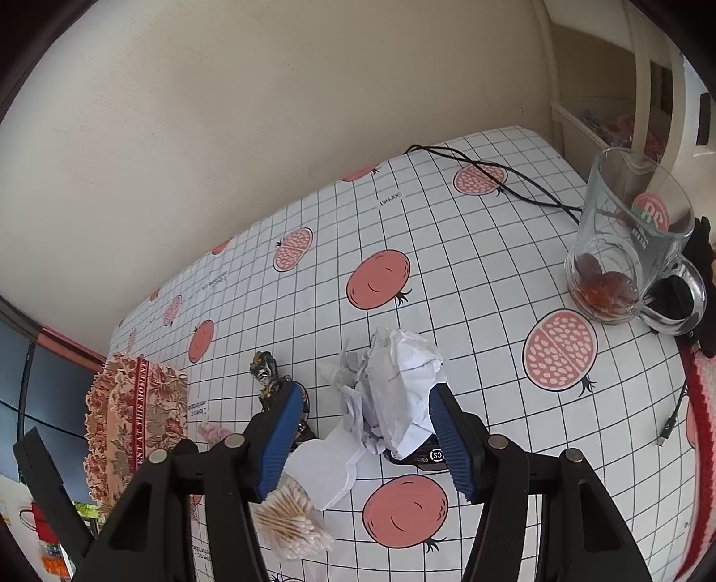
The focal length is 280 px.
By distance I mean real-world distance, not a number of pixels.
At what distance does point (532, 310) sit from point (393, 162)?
0.280 m

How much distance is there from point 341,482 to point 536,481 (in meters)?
0.162

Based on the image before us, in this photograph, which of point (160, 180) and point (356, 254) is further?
point (160, 180)

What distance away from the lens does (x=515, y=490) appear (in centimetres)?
5.4

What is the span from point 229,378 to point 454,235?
0.309 metres

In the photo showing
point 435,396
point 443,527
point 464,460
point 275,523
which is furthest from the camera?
point 275,523

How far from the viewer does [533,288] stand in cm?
20.4

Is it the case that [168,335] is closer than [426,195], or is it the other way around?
[426,195]

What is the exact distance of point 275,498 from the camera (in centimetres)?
20.0

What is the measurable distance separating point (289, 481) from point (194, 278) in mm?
436

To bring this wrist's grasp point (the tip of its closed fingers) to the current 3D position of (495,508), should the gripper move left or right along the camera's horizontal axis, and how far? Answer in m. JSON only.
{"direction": "right", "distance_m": 0.031}

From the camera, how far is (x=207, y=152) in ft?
1.169

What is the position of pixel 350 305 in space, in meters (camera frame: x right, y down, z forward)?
(-0.013, -0.011, 0.278)

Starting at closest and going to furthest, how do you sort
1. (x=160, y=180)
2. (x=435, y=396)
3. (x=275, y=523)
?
(x=435, y=396) < (x=275, y=523) < (x=160, y=180)

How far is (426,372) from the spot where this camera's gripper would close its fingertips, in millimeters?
38

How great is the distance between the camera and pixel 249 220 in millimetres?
504

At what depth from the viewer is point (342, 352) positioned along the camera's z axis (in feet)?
0.847

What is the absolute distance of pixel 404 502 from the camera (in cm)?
17.8

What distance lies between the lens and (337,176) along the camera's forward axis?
44.1cm

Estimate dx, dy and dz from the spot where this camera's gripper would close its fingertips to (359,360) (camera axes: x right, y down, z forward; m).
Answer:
(-0.004, 0.003, 0.116)

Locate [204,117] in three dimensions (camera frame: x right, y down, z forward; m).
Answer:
(-0.253, -0.316, 0.297)

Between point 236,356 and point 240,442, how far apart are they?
0.908 feet

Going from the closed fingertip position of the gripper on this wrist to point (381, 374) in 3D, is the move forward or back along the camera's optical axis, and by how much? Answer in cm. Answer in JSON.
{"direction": "forward", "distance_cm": 2.3}

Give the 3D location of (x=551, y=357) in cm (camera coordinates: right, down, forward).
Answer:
(14.6, 3.2, 17.6)

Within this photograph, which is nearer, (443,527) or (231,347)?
(443,527)

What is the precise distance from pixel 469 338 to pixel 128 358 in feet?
1.348

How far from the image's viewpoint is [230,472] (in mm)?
61
